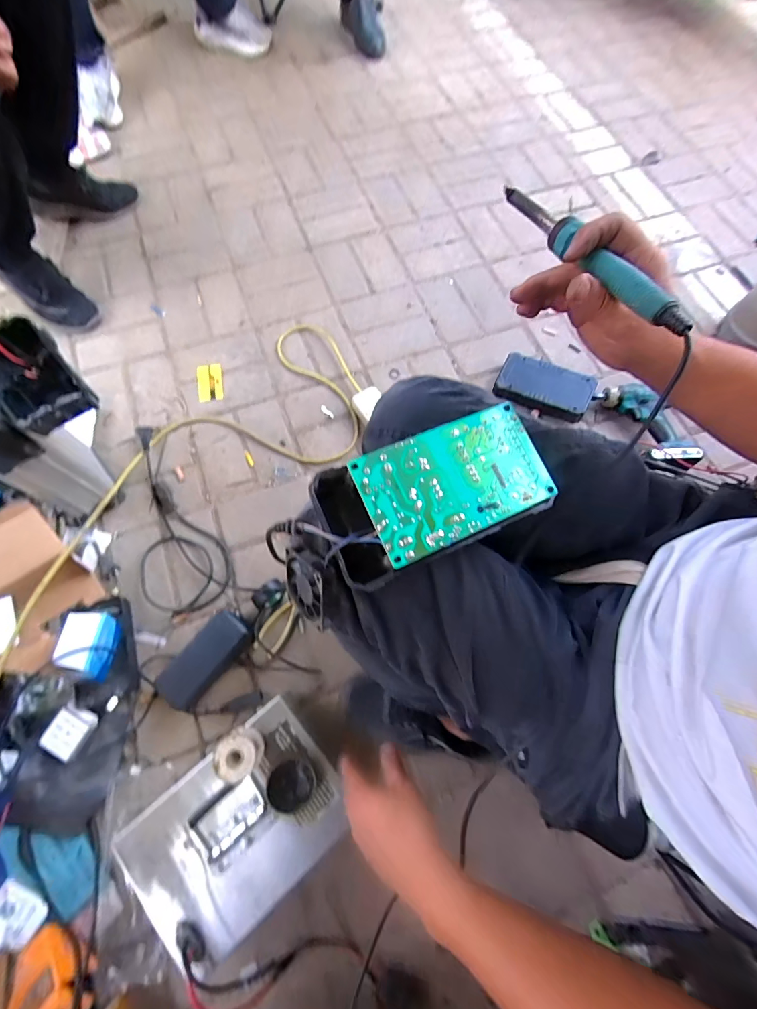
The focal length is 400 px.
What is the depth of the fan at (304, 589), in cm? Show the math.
Endpoints: (305, 549), (306, 619)
Physical span ≈ 6.2 cm
Span in the image = √((306 - 305)² + (619 - 549)²) = 70 px
Distance = focal length · physical span / span in the image = 400 · 6.2 / 70 = 35.4 cm
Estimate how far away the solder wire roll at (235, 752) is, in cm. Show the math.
Endpoints: (239, 727), (239, 782)
Physical span ≈ 7.4 cm
Span in the image = 782 - 727 = 55 px
Distance = focal length · physical span / span in the image = 400 · 7.4 / 55 = 53.8 cm
